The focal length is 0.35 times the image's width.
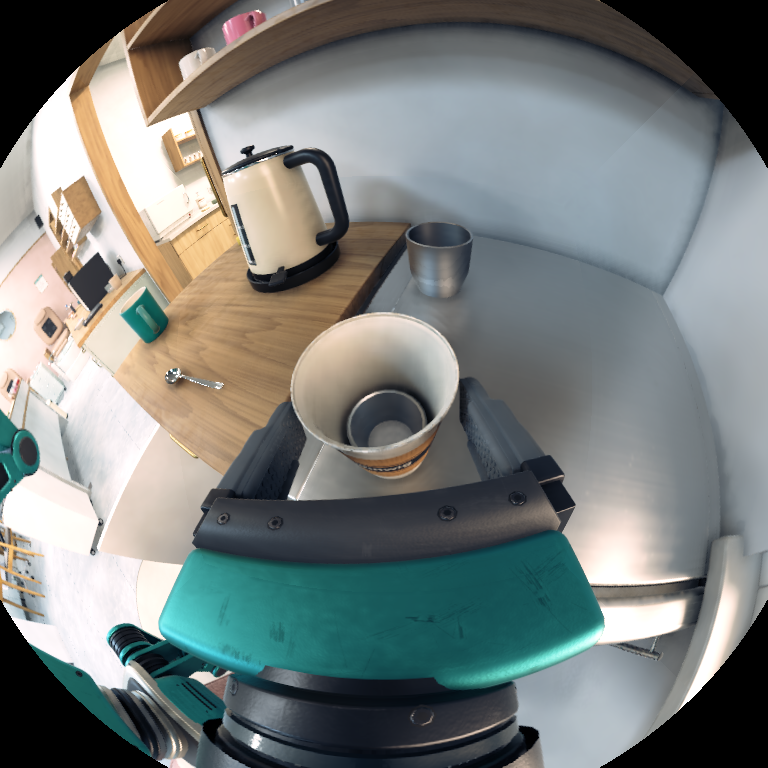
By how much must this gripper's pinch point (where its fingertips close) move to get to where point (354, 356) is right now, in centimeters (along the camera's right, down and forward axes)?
(-1.7, -3.5, 2.9)

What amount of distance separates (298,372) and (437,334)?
83 mm

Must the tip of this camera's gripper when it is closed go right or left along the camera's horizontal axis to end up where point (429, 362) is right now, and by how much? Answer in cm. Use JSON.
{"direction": "right", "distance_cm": 3.2}

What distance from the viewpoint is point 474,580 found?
0.038m

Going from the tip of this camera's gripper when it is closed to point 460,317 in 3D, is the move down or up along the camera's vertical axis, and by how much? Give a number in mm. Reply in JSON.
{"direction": "up", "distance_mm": 97}

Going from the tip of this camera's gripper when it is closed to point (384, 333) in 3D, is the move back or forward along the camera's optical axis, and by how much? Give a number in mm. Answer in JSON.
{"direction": "forward", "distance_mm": 18}

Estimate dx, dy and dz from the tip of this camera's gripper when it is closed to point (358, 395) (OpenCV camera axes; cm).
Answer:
(-1.7, -0.7, 5.6)

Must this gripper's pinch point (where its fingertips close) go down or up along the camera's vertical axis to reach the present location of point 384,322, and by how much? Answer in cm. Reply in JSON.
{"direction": "up", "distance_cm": 5.5}

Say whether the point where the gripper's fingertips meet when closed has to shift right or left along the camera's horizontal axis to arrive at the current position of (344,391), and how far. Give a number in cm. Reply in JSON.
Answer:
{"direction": "left", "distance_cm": 2.6}

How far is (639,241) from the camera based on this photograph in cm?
28.5

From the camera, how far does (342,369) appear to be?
0.182 meters

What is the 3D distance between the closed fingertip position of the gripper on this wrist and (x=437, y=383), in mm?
42

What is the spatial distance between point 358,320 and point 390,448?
0.289ft

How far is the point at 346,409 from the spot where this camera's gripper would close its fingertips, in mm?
57

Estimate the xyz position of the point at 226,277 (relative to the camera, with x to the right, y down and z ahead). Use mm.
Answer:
(-344, -233, 477)

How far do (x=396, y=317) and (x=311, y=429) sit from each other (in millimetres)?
85

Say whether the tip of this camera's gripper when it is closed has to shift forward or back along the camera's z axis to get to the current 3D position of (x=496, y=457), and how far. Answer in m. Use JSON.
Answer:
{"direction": "back", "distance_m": 0.067}

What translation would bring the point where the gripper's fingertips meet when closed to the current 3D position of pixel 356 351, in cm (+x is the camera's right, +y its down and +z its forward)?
(-1.5, -3.8, 2.7)

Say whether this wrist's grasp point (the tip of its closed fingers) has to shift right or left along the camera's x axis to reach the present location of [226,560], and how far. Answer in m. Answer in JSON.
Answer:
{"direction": "left", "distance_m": 0.034}

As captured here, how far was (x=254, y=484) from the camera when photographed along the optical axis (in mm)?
89
